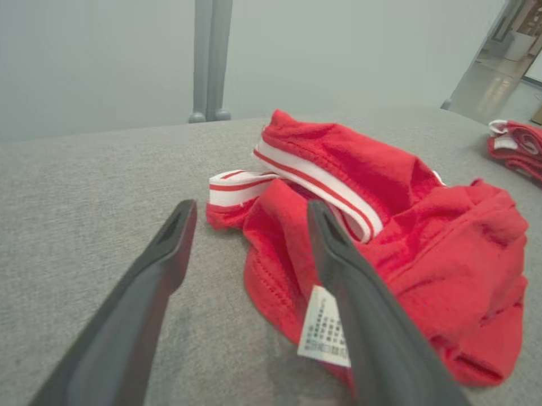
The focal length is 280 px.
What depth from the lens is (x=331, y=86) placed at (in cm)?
75.9

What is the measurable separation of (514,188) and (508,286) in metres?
0.245

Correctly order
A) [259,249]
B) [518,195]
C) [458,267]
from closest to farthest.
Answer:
[458,267] → [259,249] → [518,195]

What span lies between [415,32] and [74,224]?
95.0 cm

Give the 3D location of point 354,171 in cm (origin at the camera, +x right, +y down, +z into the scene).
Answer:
(4.9, -1.9, 16.6)

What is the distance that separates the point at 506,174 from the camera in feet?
1.197

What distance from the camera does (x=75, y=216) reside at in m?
0.172

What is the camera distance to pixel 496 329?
0.164m

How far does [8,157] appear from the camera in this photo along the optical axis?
0.681 feet

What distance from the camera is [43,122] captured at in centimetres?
45.3

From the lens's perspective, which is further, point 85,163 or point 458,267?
point 85,163

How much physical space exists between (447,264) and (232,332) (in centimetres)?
10.6

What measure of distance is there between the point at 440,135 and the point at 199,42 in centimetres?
45.8

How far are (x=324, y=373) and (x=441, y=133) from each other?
41.7cm

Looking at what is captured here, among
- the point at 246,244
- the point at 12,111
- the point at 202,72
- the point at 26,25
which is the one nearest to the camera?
the point at 246,244

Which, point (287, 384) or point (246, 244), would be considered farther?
point (246, 244)

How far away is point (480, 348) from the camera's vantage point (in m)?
0.151

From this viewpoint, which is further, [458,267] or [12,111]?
[12,111]

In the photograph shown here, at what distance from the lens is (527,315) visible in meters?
0.198

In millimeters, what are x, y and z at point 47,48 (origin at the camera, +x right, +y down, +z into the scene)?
(-362, -252, 392)

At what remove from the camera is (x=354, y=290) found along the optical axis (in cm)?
7.3

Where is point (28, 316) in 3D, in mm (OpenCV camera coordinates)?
(-120, 57, 123)

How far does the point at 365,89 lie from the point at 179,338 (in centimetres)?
86.6
